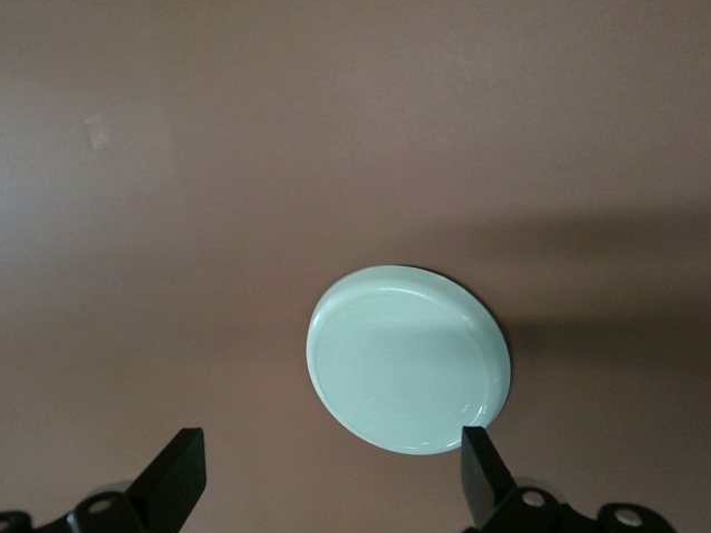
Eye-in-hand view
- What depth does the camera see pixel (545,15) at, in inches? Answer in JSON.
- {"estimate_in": 11.1}
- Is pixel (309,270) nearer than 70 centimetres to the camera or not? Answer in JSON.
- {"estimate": true}
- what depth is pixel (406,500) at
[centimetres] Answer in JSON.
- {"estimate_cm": 42.9}
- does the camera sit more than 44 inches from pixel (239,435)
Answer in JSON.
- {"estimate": false}
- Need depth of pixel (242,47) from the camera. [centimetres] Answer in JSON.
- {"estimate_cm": 36.0}
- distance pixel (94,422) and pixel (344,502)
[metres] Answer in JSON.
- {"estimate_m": 0.353}
